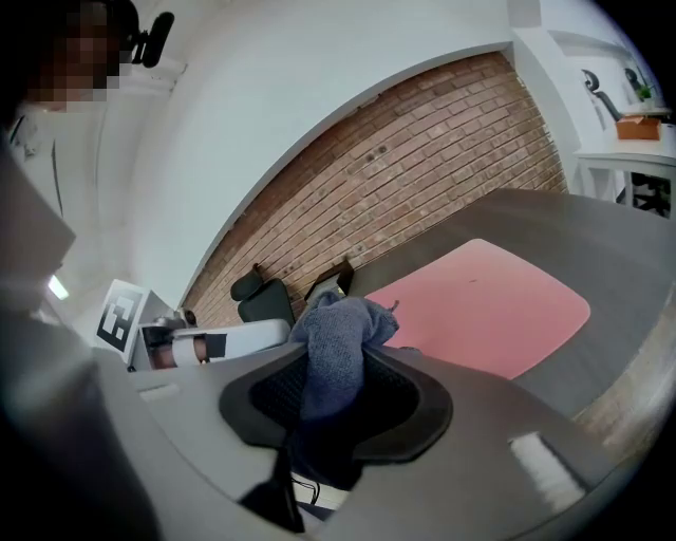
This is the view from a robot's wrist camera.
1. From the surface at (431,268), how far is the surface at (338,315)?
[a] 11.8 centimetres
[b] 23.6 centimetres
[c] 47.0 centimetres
[c] 47.0 centimetres
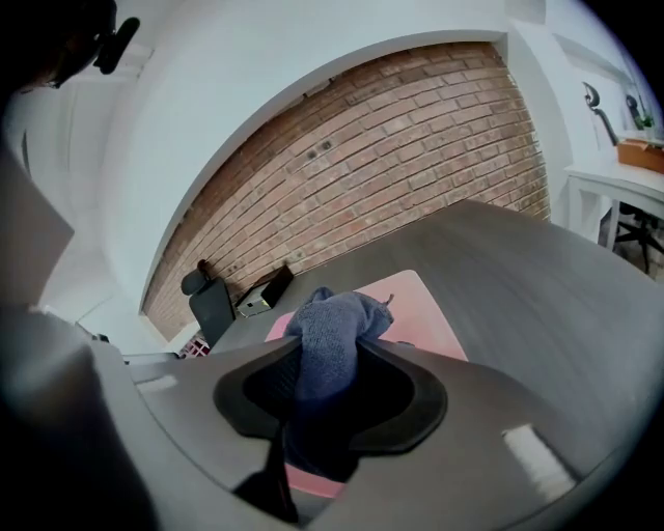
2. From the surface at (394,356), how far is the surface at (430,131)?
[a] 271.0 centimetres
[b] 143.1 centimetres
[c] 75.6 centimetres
[c] 75.6 centimetres
